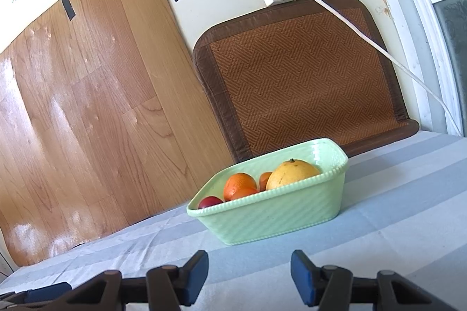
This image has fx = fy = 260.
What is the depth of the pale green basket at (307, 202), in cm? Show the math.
Physical size ≈ 14.4 cm
Edges: (197, 218), (344, 172)
Size in the image = sqrt((344 - 197)^2 + (218 - 172)^2) = 154 px
Depth = focal length * physical size / size in the image = 260 * 14.4 / 154 = 24.3 cm
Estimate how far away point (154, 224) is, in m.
0.47
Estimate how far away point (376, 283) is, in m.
0.08
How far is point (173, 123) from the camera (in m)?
0.48
